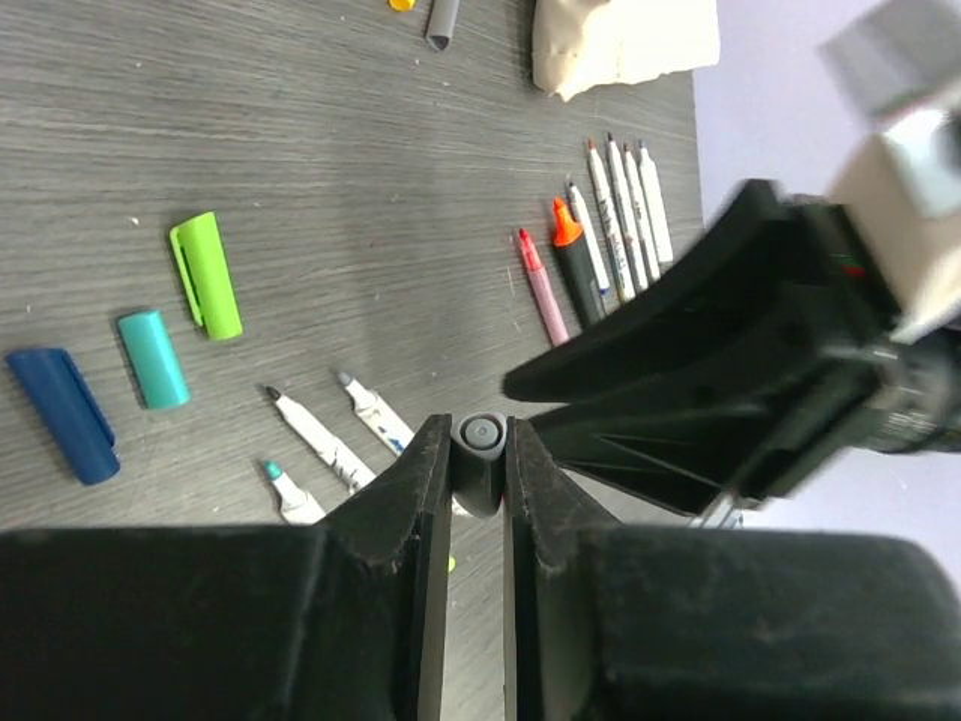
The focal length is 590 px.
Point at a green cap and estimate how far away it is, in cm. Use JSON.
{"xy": [195, 239], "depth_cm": 19.0}
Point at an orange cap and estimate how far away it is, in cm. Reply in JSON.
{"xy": [568, 229], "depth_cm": 37.5}
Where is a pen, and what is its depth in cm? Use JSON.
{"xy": [538, 278], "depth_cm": 35.6}
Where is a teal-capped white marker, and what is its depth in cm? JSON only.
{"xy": [302, 509], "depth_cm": 22.4}
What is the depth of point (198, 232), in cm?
19.0
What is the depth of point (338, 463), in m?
0.238
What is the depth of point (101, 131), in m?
0.176
